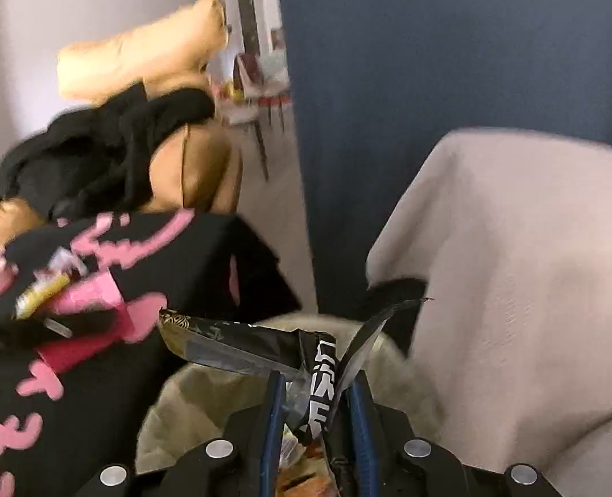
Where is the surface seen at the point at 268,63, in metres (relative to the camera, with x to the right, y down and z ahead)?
(-0.291, -1.439, 2.458)

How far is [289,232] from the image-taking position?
1.732m

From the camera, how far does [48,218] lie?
2.217 feet

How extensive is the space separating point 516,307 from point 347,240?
12.93 inches

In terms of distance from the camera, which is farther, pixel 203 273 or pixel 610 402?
pixel 203 273

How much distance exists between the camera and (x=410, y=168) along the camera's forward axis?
0.375 metres

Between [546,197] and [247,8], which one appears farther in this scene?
[247,8]

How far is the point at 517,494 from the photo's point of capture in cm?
5.0

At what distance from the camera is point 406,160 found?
0.372m

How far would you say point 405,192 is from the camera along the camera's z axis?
38.3 cm

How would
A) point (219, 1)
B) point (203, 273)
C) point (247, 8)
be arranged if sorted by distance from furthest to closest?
1. point (247, 8)
2. point (219, 1)
3. point (203, 273)

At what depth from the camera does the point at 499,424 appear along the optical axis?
0.372 feet

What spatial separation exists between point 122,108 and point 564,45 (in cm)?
104.5

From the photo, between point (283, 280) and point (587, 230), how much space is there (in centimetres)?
58.8

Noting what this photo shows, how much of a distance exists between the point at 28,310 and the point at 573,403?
46.2cm

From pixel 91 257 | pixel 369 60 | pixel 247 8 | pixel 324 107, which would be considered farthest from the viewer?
pixel 247 8

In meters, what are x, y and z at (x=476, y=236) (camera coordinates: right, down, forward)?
(0.092, -0.009, 0.175)

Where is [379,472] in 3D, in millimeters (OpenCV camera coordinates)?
(16, 48, 64)

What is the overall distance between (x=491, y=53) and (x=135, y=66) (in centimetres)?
107.5

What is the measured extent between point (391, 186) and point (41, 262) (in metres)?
0.566

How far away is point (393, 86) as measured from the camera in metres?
0.334

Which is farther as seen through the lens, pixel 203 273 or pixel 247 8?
pixel 247 8

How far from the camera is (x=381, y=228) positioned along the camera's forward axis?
1.391ft
